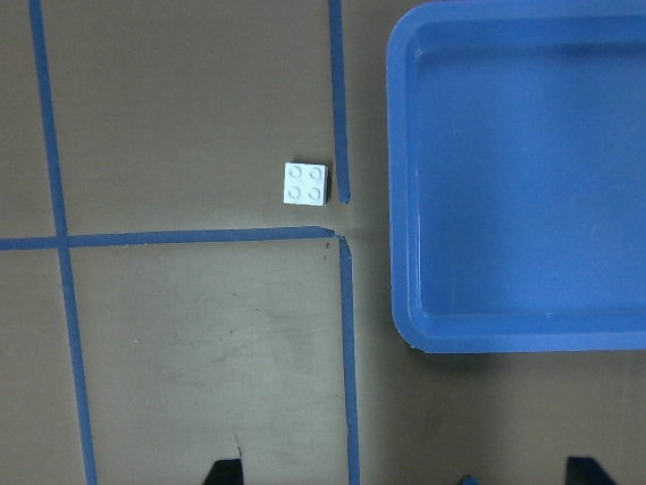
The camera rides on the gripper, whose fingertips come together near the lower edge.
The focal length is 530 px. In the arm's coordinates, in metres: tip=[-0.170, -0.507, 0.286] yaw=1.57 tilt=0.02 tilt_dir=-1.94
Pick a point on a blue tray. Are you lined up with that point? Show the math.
Blue tray: at (559, 130)
Where the gripper would land: (388, 304)
Gap right in the picture ≈ 0.140 m
Gap up in the picture ≈ 0.141 m
Picture right, in the arm's axes = (cos(yaw), sin(yaw)) = (cos(1.57), sin(1.57)) = (0.001, 1.000)
Picture up, in the arm's axes = (-sin(yaw), cos(yaw)) = (-1.000, 0.001)
Move = gap right × picture right + gap up × picture up = 0.140 × (0.001, 1.000) + 0.141 × (-1.000, 0.001) = (-0.141, 0.140) m
New position = tip + move = (-0.170, -0.507) + (-0.141, 0.140) = (-0.311, -0.367) m
Length of the move = √((-0.141)² + 0.140²) = 0.199 m
Lined up (within 0.02 m)? 0.199 ≥ 0.02, so no
